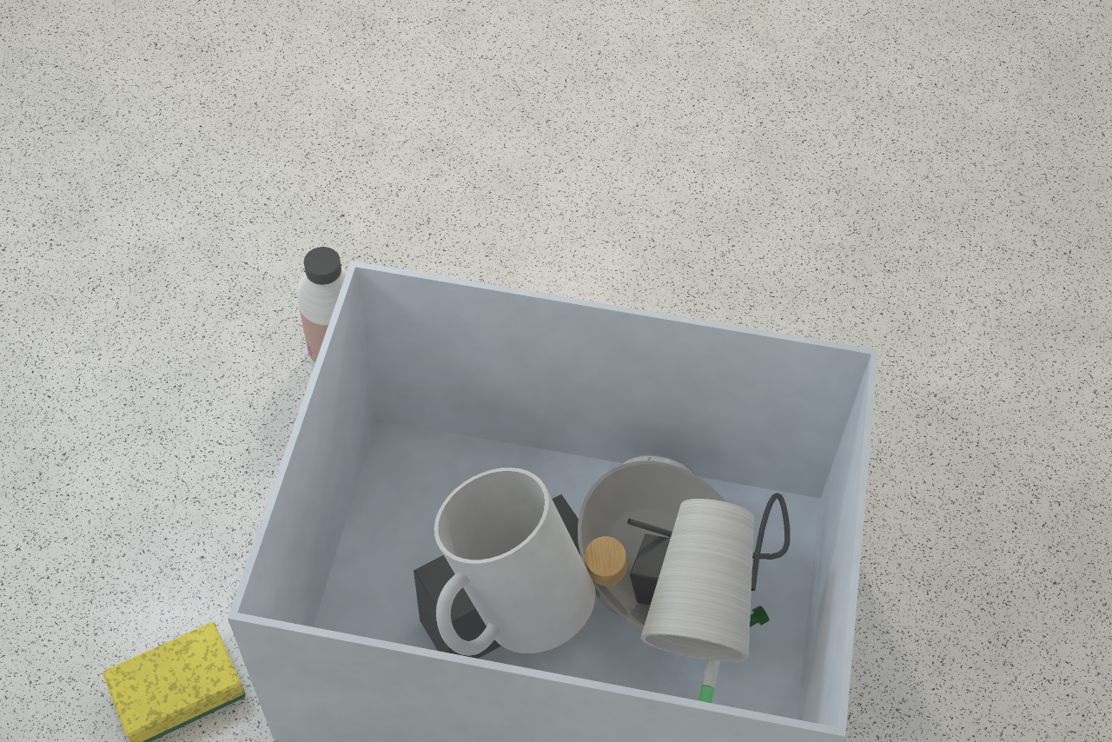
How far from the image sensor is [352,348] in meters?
1.16

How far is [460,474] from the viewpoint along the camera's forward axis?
1.27 m

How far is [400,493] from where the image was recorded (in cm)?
126.2

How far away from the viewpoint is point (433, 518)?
4.098 feet

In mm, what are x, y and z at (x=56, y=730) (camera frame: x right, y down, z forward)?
(-384, 276, 1142)

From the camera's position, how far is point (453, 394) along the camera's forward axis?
1244 mm

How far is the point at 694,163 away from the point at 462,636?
580mm

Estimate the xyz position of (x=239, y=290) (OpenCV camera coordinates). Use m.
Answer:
(-0.295, -0.075, 1.381)

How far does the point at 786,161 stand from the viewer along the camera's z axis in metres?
1.49

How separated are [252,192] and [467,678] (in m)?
0.66

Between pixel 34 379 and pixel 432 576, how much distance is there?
448 mm

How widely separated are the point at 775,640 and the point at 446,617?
318 millimetres

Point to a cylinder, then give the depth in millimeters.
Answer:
[605, 560], 1072 millimeters

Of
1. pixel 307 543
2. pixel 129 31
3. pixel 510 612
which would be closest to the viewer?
pixel 510 612

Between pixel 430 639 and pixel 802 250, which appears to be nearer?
pixel 430 639

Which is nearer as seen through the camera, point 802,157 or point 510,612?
point 510,612

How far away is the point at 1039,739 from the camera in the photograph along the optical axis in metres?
1.16

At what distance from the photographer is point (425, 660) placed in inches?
37.59

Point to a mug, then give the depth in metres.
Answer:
(516, 582), 1.006 metres
